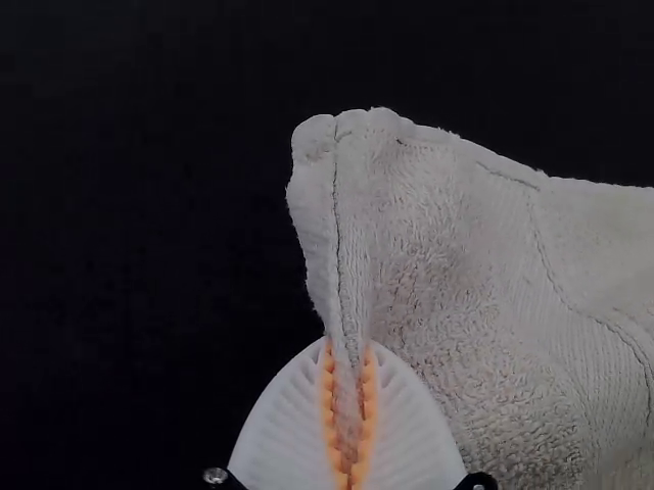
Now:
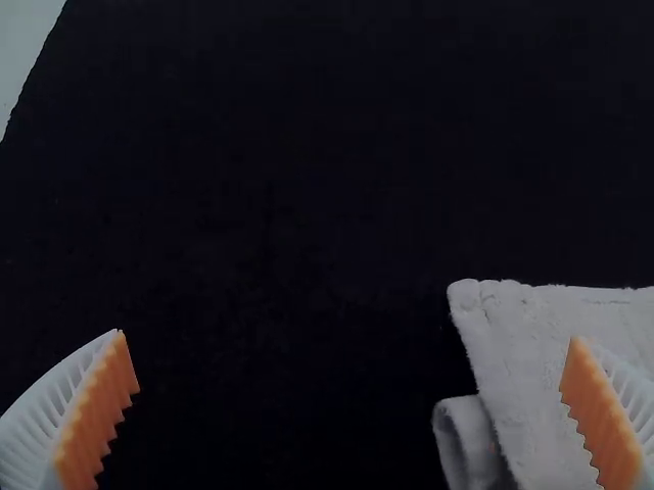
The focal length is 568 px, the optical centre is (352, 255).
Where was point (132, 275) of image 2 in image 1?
[10, 379]
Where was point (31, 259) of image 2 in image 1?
out of view
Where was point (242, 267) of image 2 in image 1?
[110, 359]
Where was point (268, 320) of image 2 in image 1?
[142, 421]
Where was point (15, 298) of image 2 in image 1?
out of view
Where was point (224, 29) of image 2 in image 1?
[88, 47]
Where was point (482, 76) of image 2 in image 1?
[386, 46]
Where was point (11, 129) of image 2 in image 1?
out of view
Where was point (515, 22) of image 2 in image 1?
out of view
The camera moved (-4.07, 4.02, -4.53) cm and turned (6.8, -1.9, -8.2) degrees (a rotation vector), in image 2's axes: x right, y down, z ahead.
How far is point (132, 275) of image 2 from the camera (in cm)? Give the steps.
Same point in image 1: (10, 379)
Lens distortion: too large to triangulate
Estimated depth ≈ 21.2 cm
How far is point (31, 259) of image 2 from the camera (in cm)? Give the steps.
Same point in image 1: out of view, so can't triangulate
Estimated depth ≈ 21.0 cm
